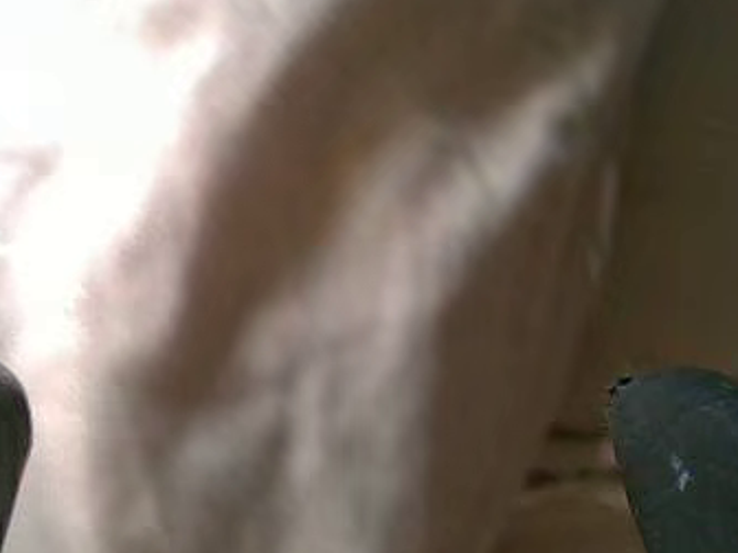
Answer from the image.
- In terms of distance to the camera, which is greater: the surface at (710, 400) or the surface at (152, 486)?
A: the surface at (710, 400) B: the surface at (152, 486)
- B
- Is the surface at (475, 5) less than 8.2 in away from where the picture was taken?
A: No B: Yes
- B
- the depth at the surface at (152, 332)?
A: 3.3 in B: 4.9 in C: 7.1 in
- B
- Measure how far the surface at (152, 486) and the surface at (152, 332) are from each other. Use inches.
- 0.9 in.
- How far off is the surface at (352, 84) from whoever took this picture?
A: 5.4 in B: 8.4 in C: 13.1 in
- A
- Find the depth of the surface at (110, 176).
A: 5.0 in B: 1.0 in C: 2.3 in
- A
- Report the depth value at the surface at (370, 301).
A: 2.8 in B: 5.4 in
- B
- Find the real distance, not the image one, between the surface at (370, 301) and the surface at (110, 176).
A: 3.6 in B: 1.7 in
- B
